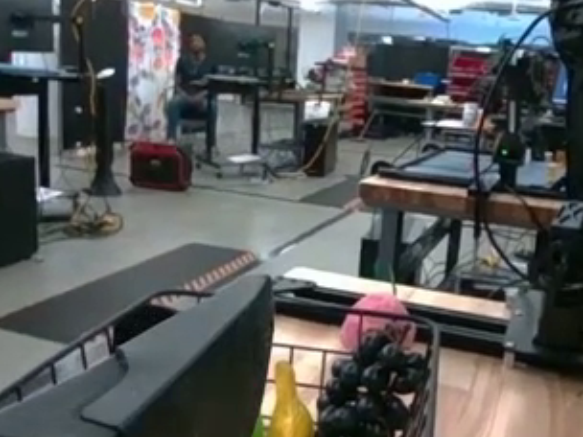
1. which one closer to camera, point x=286, y=146 or point x=23, y=271?
point x=23, y=271
2. distance from camera to point x=167, y=196, in feet? Leave out the unit.
16.5
3. How far back from the lens is point x=336, y=158, in feet? Leave out the unit.
18.8
4. Distance of point x=256, y=200 from the lens, in feet? Leave out the unit.
16.5
5. Estimate the camera's range to point x=311, y=123. Give it in feet. Leave out the unit.
18.3
6. At what distance from the camera does point x=288, y=91 appear, in feet? Leave out the unit.
18.4
